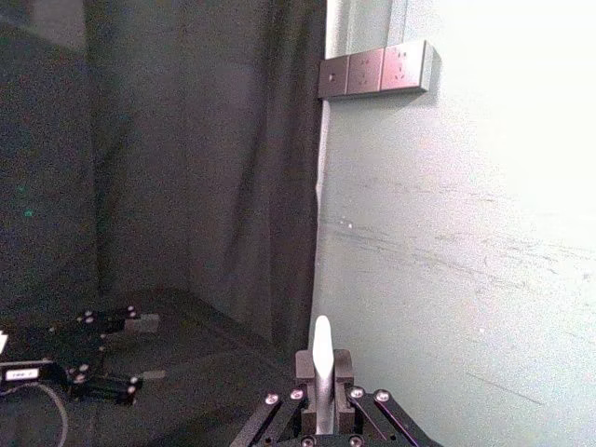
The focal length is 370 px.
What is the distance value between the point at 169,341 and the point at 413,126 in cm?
59.1

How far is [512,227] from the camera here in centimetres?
61.4

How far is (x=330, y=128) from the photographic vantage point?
0.858 m

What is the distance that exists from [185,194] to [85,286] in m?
0.258

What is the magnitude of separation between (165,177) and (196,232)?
133 millimetres

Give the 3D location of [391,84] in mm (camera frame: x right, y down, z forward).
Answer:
(180, -268, 698)

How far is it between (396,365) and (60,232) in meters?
0.726

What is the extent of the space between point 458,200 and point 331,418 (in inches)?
24.12

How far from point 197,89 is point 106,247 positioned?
13.94 inches

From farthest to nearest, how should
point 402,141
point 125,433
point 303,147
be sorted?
point 303,147 → point 402,141 → point 125,433

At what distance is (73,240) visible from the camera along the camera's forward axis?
664 mm

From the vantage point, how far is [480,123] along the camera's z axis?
0.628 meters

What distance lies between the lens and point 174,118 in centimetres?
71.4

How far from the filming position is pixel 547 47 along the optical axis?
21.78 inches

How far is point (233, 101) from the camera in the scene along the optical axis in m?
0.759

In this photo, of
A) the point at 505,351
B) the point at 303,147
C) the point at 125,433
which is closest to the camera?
the point at 125,433

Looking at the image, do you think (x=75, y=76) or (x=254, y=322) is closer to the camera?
(x=75, y=76)

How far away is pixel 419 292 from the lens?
74.7 cm

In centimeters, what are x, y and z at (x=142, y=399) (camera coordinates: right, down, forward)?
(-20.3, 23.0, 47.5)

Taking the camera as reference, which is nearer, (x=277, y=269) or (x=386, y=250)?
(x=386, y=250)

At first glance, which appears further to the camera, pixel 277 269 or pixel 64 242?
pixel 277 269

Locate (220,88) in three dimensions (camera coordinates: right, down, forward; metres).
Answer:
(-0.157, -0.277, 0.742)

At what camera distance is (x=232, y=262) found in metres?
0.840
